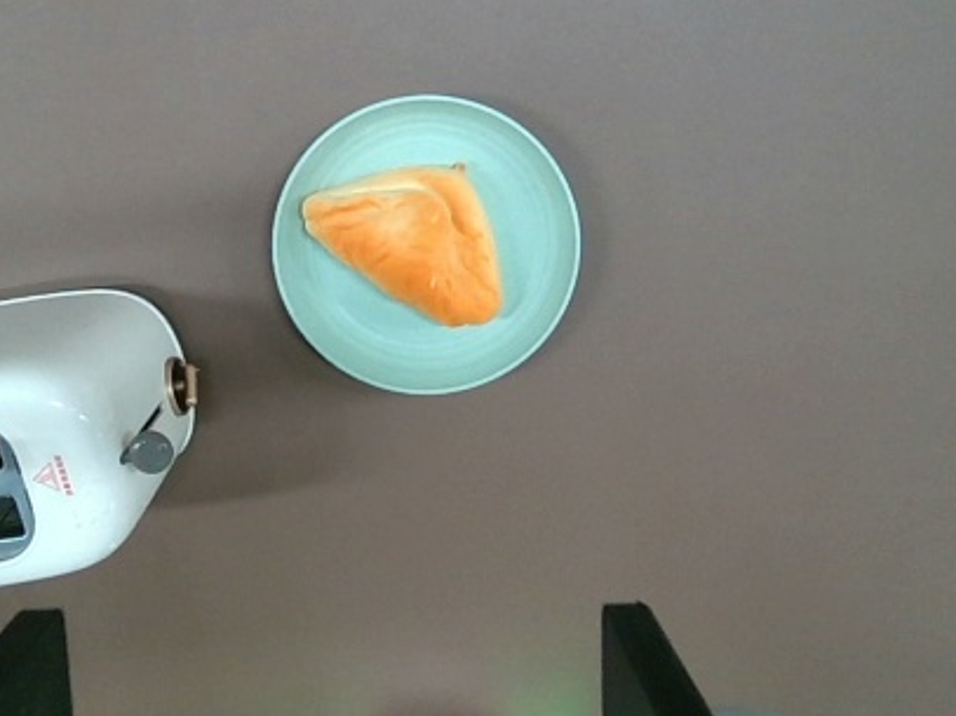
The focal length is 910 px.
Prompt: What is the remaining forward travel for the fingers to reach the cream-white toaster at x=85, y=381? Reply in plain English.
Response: Measured along the approach axis, the fingertips are short of the cream-white toaster at x=85, y=381 by 337 millimeters.

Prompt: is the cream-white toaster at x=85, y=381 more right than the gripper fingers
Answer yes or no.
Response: No.

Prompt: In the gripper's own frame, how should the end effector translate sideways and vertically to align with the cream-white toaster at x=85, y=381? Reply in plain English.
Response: The in-plane displacement from the gripper axis to the cream-white toaster at x=85, y=381 amounts to 164 millimeters left and 41 millimeters down.

